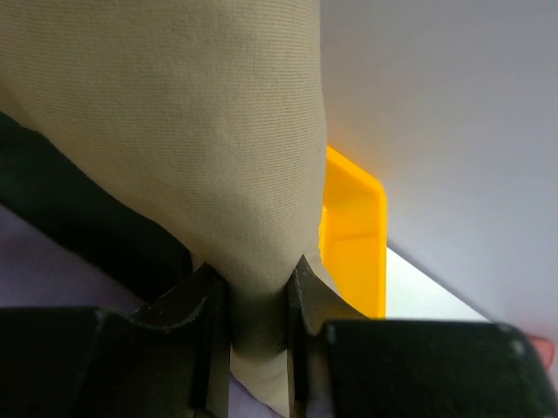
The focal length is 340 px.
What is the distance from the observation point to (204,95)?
7.7cm

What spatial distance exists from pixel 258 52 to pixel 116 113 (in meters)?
0.035

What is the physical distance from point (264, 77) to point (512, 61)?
180 mm

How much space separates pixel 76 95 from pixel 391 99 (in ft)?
0.673

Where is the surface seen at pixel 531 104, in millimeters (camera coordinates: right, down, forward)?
(158, -67, 210)

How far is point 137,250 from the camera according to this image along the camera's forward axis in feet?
0.651

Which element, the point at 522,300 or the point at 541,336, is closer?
the point at 522,300

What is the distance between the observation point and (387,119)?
0.250 m

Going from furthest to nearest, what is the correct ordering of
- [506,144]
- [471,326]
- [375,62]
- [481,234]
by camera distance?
1. [481,234]
2. [506,144]
3. [375,62]
4. [471,326]

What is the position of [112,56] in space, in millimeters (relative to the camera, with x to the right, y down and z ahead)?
(-35, -33, 73)

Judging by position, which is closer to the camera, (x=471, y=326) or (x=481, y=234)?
(x=471, y=326)

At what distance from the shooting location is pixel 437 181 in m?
0.305

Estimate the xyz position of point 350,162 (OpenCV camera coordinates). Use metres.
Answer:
(0.061, -0.041, 0.286)

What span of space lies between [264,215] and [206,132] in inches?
1.06

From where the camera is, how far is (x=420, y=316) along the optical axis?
0.471 meters

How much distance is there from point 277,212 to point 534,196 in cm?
29.9

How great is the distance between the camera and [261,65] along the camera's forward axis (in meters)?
0.078

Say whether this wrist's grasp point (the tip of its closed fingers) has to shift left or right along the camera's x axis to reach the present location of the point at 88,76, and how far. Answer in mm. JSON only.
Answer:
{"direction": "left", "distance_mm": 36}

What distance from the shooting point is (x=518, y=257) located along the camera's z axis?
16.21 inches

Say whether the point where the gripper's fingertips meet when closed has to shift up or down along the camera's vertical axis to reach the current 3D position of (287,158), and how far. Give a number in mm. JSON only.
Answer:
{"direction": "up", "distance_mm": 32}

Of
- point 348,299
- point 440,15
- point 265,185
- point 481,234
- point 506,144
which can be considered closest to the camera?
point 265,185

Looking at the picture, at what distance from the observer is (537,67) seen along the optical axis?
0.619 feet

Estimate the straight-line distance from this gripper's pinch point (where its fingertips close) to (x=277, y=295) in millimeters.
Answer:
61

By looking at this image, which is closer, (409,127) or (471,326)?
(471,326)

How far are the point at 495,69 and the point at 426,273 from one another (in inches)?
15.08

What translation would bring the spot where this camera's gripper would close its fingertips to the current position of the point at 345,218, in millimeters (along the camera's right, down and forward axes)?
(71, -11, 176)

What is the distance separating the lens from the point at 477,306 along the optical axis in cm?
63.2
